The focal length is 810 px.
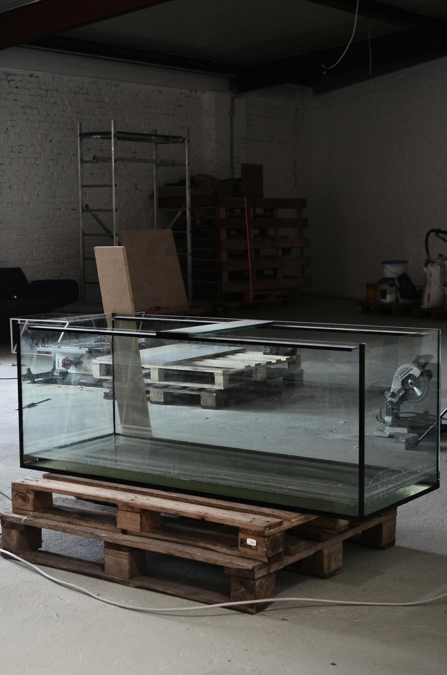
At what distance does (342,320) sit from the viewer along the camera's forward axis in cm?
1166

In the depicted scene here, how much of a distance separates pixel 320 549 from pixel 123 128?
1041 centimetres

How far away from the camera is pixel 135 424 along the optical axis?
11.9ft

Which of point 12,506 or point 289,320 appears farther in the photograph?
point 289,320

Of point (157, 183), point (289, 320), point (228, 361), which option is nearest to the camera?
point (228, 361)

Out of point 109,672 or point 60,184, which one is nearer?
point 109,672

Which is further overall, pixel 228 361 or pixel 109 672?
pixel 228 361

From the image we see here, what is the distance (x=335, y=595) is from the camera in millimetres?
2946

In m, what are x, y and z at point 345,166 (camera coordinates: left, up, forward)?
(-2.15, 3.02, 14.38)

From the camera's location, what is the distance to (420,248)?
13207 millimetres

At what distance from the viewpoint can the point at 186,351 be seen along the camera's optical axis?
129 inches

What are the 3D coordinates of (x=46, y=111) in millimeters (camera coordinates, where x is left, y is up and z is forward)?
(2475, 3156, 11357)

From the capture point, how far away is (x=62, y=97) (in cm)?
1157

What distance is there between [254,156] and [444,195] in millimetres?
3492

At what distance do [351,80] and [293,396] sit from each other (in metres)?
12.0

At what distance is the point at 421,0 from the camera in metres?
10.3

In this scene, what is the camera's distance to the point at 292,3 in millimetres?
10178

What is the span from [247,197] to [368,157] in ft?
9.79

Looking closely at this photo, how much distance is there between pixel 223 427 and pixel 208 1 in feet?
25.8

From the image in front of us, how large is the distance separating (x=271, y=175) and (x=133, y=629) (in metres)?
12.8

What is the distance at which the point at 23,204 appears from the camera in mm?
11199

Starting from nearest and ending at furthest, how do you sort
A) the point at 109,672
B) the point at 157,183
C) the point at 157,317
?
the point at 109,672 → the point at 157,317 → the point at 157,183

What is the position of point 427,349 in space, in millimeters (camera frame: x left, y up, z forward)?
(-809, -47, 3219)
